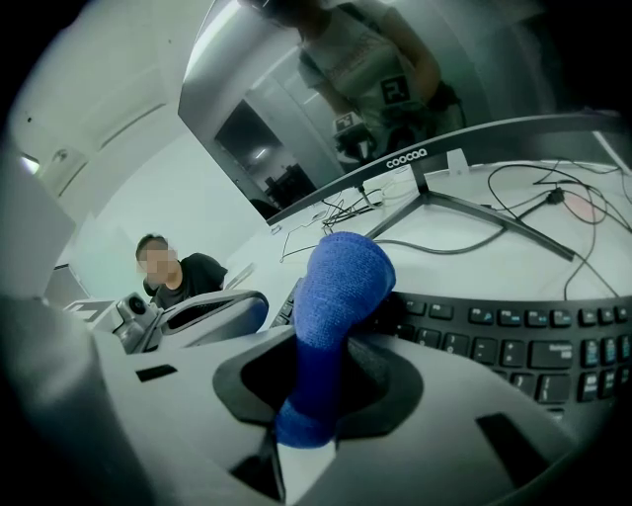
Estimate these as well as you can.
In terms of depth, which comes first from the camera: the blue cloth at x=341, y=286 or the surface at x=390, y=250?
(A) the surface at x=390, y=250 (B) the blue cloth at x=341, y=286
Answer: B
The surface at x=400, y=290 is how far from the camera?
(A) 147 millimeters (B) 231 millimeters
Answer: A
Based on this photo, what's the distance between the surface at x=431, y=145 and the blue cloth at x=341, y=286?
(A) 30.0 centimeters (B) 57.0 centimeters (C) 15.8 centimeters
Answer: C
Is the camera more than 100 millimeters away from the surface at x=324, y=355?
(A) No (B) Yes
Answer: A
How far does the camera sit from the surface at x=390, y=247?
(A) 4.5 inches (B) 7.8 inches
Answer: B
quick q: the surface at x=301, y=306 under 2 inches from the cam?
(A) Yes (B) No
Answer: B
